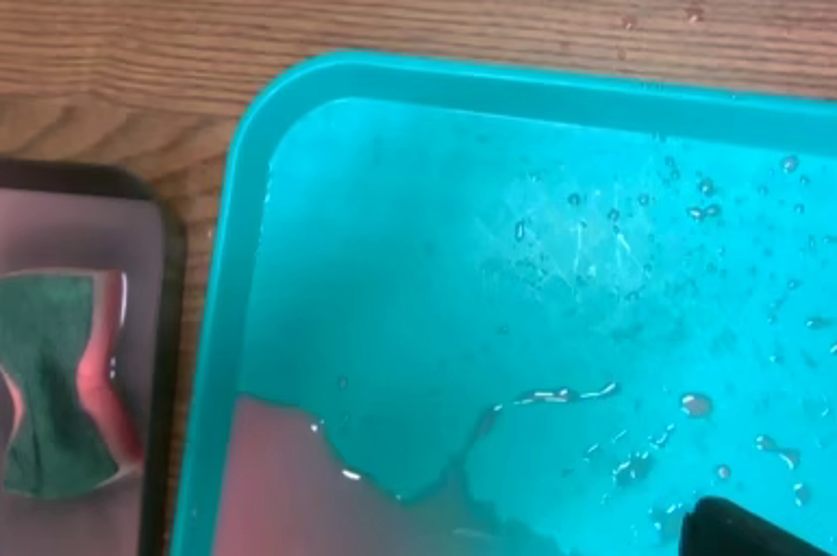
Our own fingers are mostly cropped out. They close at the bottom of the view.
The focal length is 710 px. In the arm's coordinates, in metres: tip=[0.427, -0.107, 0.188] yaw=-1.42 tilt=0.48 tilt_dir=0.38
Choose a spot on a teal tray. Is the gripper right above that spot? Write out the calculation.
Teal tray: pixel (718, 263)
Spot straight below the gripper: (392, 371)
Error right in the picture ~ 0.124 m
Error up in the picture ~ 0.044 m
Picture right, in the arm's axes = (cos(yaw), sin(yaw)) = (cos(-1.42), sin(-1.42)) = (0.150, -0.989)
Picture up, in the arm's axes = (-sin(yaw), cos(yaw)) = (0.989, 0.150)
Move = error right * picture right + error up * picture up = 0.124 * (0.150, -0.989) + 0.044 * (0.989, 0.150) = (0.062, -0.116) m
Goal = tip + move = (0.427, -0.107) + (0.062, -0.116) = (0.489, -0.223) m
Length of the move = sqrt(0.062**2 + (-0.116)**2) = 0.132 m
Lined up (within 0.02 m)? 0.132 >= 0.02, so no
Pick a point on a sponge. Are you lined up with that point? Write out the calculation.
Sponge: pixel (46, 313)
Spot straight below the gripper: (392, 371)
Error right in the picture ~ -0.134 m
Error up in the picture ~ 0.022 m
Picture right, in the arm's axes = (cos(yaw), sin(yaw)) = (cos(-1.42), sin(-1.42)) = (0.150, -0.989)
Picture up, in the arm's axes = (-sin(yaw), cos(yaw)) = (0.989, 0.150)
Move = error right * picture right + error up * picture up = -0.134 * (0.150, -0.989) + 0.022 * (0.989, 0.150) = (0.002, 0.136) m
Goal = tip + move = (0.427, -0.107) + (0.002, 0.136) = (0.429, 0.029) m
Length of the move = sqrt(0.002**2 + 0.136**2) = 0.136 m
Lined up (within 0.02 m)? 0.136 >= 0.02, so no
